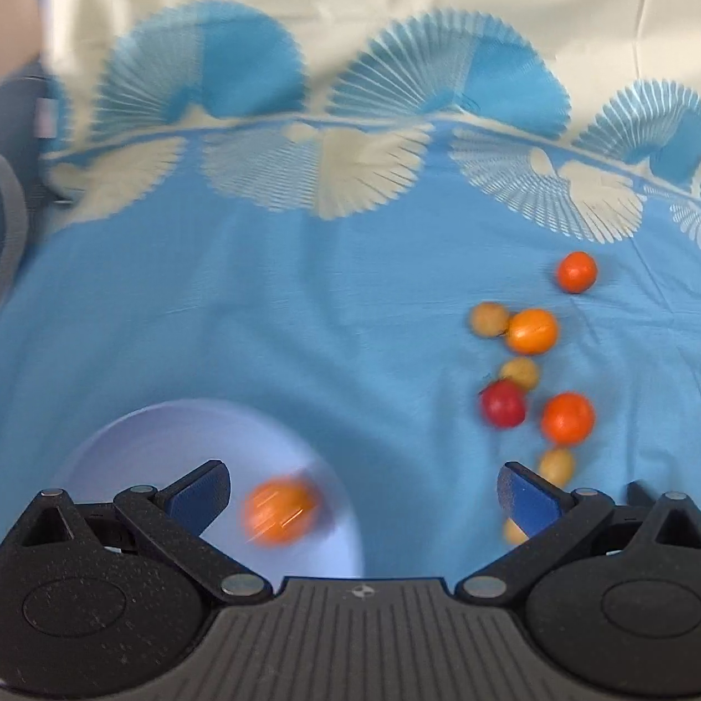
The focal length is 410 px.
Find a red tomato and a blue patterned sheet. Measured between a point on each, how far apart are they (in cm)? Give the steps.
Red tomato: at (502, 401), depth ~ 25.4 cm
Blue patterned sheet: at (268, 251), depth ~ 31.4 cm
Difference across the image ~ 20.1 cm
Depth difference = 31.4 - 25.4 = 6.0 cm
Total distance = sqrt(difference across the image**2 + depth difference**2) = sqrt(20.1**2 + 6.0**2) = 21.0 cm
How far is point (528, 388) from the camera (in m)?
0.267
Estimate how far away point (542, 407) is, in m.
0.271
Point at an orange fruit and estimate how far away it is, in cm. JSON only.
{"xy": [533, 331], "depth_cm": 27.7}
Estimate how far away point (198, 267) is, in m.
0.303
